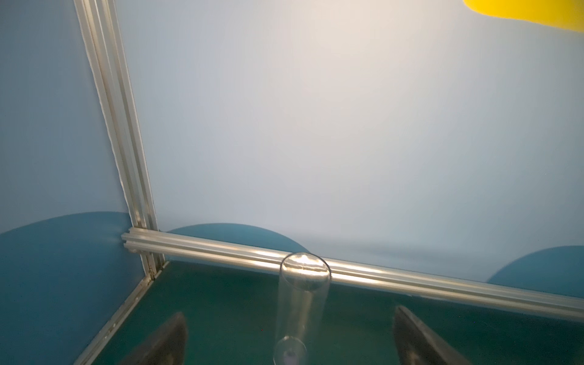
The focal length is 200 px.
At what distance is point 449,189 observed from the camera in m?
0.362

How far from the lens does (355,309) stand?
0.434 metres

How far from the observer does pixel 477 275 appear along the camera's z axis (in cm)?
44.4

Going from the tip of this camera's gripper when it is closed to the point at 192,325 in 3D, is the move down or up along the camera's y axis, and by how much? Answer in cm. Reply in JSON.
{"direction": "down", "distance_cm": 15.1}

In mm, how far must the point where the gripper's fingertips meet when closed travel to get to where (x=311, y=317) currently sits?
103

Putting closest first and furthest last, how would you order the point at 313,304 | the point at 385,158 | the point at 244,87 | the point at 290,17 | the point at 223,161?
the point at 313,304, the point at 290,17, the point at 244,87, the point at 385,158, the point at 223,161

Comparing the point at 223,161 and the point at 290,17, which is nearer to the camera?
the point at 290,17

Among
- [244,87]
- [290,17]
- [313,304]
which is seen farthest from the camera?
[244,87]

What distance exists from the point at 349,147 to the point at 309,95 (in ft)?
0.334

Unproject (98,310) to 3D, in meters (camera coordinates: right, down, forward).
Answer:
(-0.343, 0.180, 0.369)

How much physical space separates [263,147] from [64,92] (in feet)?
0.947

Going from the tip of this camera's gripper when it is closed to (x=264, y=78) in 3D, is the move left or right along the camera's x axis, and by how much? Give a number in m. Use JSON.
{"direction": "left", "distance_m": 0.035}

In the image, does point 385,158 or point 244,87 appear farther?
point 385,158

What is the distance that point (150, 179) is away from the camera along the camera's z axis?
400mm

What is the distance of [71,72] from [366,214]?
514 millimetres

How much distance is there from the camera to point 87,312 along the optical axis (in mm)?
357

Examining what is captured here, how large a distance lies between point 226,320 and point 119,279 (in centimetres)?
23.6

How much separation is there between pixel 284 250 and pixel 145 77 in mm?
381

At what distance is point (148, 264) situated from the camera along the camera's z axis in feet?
1.489

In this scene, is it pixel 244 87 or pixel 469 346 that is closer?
pixel 244 87

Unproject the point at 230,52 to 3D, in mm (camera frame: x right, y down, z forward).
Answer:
(-84, -204, 298)

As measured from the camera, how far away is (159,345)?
72 mm

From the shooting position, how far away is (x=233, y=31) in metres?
0.286

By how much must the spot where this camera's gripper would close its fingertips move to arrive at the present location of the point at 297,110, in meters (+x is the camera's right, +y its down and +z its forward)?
(0.016, -0.187, 0.231)

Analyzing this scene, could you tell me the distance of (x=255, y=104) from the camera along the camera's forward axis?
12.86 inches

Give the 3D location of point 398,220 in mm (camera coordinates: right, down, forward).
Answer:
(217, 33, 399)

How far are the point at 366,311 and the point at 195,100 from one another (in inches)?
19.50
